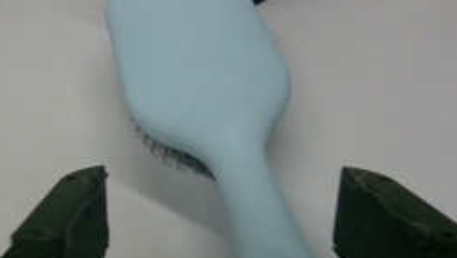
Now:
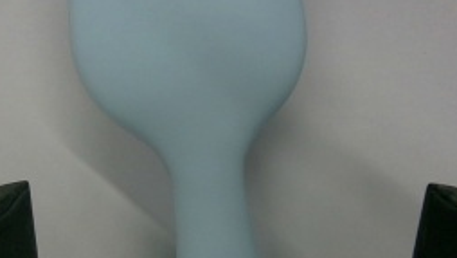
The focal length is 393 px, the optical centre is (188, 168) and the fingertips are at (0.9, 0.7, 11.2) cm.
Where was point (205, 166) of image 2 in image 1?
[235, 154]
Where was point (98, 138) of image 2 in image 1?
[138, 169]
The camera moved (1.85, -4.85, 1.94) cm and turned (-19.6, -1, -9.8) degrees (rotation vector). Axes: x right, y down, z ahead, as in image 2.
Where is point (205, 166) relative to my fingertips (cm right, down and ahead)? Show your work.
Same point in image 1: (235, 154)
Lens distortion: small
Without the rotation = (235, 154) rotated by (19.6, 1, 9.8) degrees = (260, 22)
Shift in y = 22 − 166 = -144 px
Pixels from centre = 22 − 168 = -146 px
Depth = (focal length × move down − pixels from centre × move ahead) ÷ shift = (393 × (-4.85) − (-146) × 1.94) ÷ (-144) = (-1906.05 − (-283.24)) ÷ (-144) = -1622.81 ÷ (-144) = 11.3 cm
Right of the camera = (x − centre x) × depth ÷ focal length = (205 − 188) × 11.3 ÷ 393 = 0.5 cm
Down from the camera = (y − centre y) × depth ÷ focal length = (166 − 168) × 11.3 ÷ 393 = -0.1 cm
Offset = (right, down, depth) − fingertips = (0.5, -0.1, 11.3) − (0.9, 0.7, 11.2) = (-0.4, -0.8, 0.1) cm
Between the fingers? yes
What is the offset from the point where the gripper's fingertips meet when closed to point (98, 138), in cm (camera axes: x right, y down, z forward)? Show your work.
Same point in image 1: (138, 169)
Lens distortion: small
Without the rotation = (138, 169) rotated by (19.6, 1, 9.8) degrees = (155, 21)
Shift in y = 21 − 138 = -117 px
Pixels from centre = 21 − 168 = -147 px
Depth = (focal length × move down − pixels from centre × move ahead) ÷ shift = (393 × (-4.85) − (-147) × 1.94) ÷ (-117) = (-1906.05 − (-285.18)) ÷ (-117) = -1620.87 ÷ (-117) = 13.9 cm
Right of the camera = (x − centre x) × depth ÷ focal length = (98 − 188) × 13.9 ÷ 393 = -3.2 cm
Down from the camera = (y − centre y) × depth ÷ focal length = (138 − 168) × 13.9 ÷ 393 = -1.1 cm
Offset = (right, down, depth) − fingertips = (-3.2, -1.1, 13.9) − (0.9, 0.7, 11.2) = (-4.1, -1.8, 2.7) cm
Between the fingers? no
